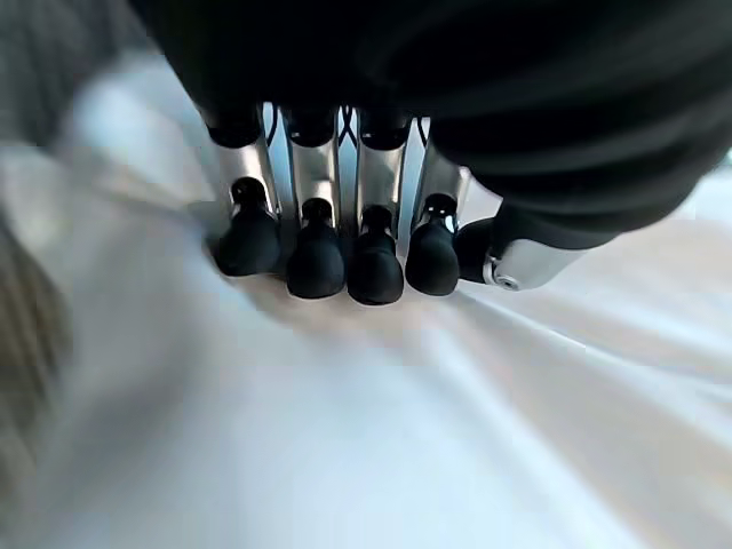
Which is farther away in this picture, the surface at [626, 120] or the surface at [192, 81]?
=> surface at [192, 81]
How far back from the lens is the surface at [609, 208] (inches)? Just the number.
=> 3.4
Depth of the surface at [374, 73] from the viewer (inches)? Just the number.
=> 2.9
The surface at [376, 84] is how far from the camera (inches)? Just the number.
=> 3.0
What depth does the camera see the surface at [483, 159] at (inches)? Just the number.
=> 3.3
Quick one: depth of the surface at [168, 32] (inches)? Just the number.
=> 3.1
